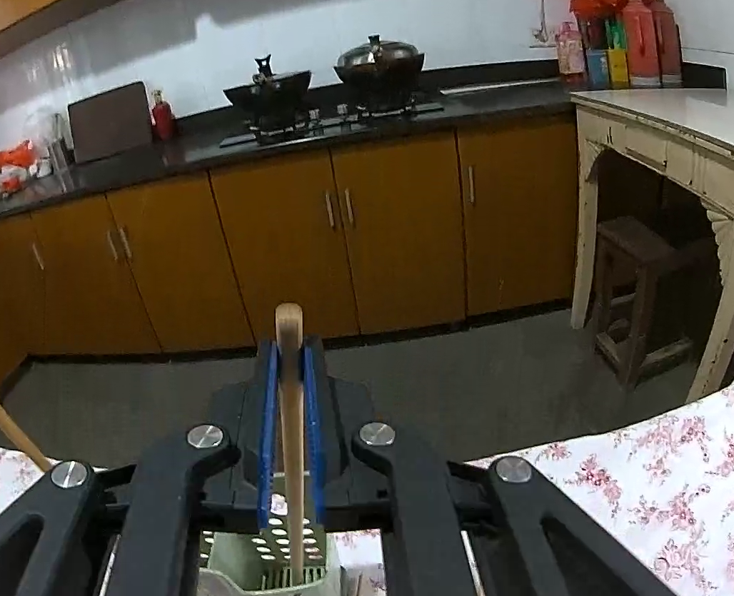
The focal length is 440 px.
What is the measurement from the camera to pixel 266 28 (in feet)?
4.94

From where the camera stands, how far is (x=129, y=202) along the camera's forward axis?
4.158ft

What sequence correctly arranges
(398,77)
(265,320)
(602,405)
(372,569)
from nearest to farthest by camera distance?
(372,569) → (602,405) → (398,77) → (265,320)

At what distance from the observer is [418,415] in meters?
1.27

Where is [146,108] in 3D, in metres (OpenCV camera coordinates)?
(-0.934, -0.807, 1.588)

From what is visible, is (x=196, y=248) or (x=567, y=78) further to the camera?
(x=567, y=78)

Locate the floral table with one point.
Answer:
(685, 490)

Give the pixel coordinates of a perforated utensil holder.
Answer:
(270,582)

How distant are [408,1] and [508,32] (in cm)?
44.6

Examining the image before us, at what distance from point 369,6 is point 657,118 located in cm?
124.4

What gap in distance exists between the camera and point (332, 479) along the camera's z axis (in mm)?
78

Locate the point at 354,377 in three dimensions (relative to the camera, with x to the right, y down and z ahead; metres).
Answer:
(-0.037, 0.265, 1.461)

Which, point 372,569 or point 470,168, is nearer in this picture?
point 372,569

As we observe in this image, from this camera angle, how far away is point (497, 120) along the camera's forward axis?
120.8cm

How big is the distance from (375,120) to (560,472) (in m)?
1.15

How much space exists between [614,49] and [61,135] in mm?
2516

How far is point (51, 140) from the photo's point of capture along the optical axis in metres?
1.58

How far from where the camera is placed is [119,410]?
1386mm

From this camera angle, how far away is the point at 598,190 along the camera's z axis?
125.8cm
